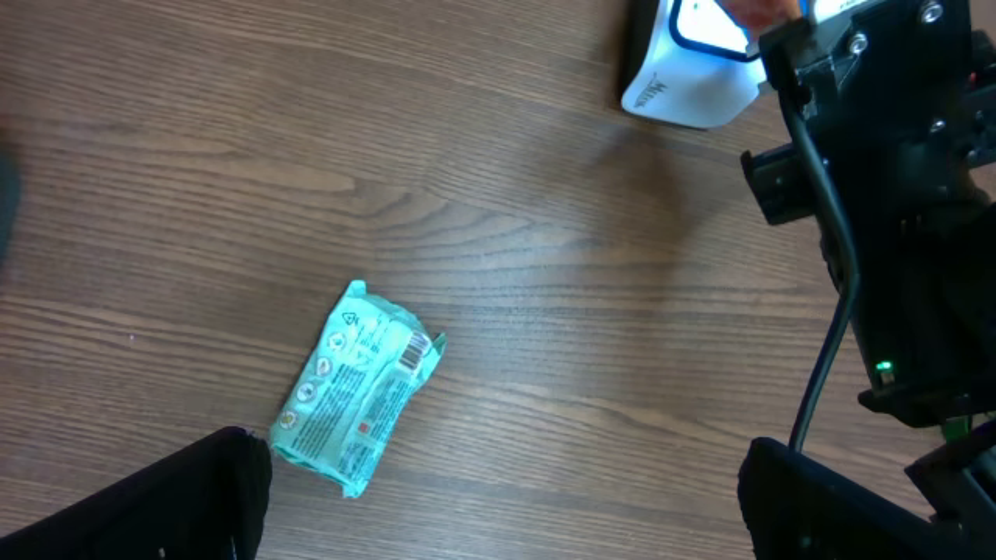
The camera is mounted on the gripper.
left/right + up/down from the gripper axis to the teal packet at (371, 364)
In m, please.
0.084 m to the left; 0.124 m down
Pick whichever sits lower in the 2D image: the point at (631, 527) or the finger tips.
the point at (631, 527)
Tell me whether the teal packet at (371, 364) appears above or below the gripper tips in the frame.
above
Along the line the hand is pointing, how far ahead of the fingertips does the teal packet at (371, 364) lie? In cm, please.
20.4 cm
